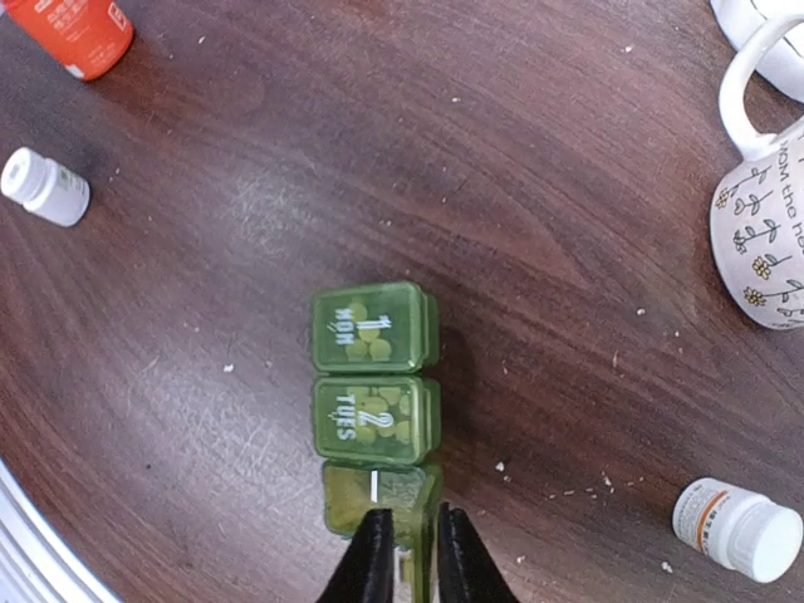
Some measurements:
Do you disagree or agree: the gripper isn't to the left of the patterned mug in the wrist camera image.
Disagree.
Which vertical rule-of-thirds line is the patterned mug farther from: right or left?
Left.
